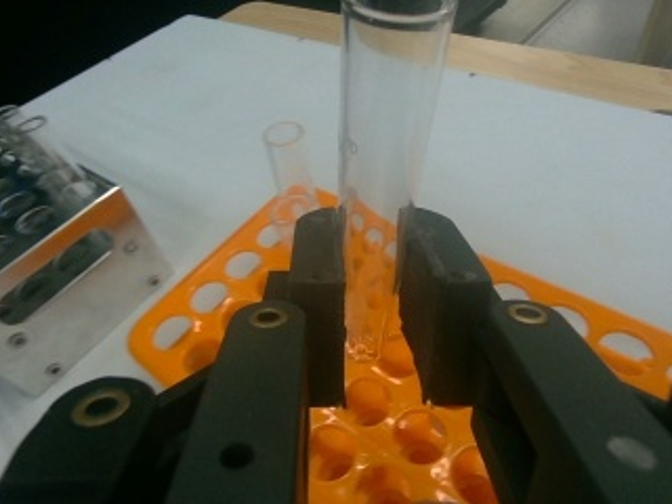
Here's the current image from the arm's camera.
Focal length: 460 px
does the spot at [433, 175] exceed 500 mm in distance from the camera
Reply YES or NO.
NO

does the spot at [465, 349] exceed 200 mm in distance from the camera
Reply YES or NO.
NO

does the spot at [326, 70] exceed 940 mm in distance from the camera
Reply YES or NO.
NO

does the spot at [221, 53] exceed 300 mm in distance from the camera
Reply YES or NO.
YES

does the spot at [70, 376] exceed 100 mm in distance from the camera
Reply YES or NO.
YES

